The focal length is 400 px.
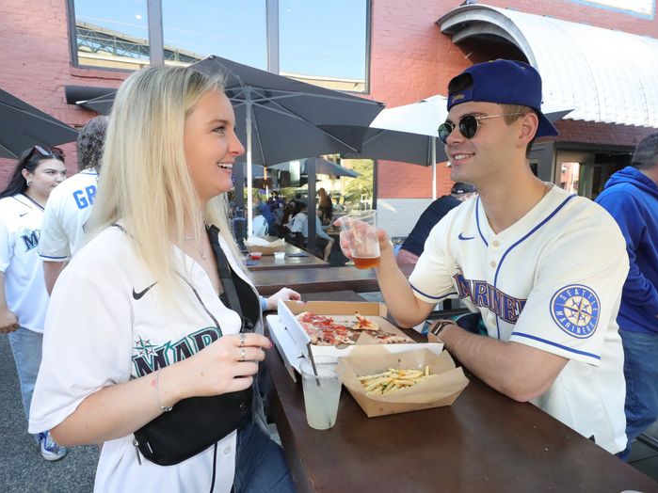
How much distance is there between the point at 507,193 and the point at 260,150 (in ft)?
16.2

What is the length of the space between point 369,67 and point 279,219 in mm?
3501

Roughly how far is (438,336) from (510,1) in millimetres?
9277

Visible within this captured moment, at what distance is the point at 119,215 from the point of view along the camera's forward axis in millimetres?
1221

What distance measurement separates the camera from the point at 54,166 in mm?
2940

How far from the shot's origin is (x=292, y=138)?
583cm

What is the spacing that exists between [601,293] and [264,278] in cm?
228

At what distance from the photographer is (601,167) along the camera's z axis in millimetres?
9826

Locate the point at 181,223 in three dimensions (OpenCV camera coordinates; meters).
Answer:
(-0.47, -0.07, 1.27)

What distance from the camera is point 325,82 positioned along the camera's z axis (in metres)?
7.82

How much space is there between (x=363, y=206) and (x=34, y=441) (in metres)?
6.44

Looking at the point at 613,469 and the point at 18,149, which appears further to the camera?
the point at 18,149

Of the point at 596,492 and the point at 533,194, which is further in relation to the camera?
the point at 533,194

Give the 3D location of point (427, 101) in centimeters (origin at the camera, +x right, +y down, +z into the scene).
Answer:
(125, -184, 505)

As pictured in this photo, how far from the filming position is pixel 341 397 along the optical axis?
1.25m

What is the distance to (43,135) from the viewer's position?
15.2 feet

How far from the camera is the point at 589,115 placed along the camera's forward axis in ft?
21.0

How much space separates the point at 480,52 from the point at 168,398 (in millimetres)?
9343

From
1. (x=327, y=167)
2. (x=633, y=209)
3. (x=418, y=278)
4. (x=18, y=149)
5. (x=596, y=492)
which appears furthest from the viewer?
(x=327, y=167)

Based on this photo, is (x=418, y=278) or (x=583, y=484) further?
(x=418, y=278)

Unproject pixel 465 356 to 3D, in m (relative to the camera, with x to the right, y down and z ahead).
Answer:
(0.49, 0.39, 1.41)

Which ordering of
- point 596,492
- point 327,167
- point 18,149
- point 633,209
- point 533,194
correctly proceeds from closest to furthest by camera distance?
point 596,492, point 533,194, point 633,209, point 18,149, point 327,167

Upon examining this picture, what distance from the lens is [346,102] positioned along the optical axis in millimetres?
4493
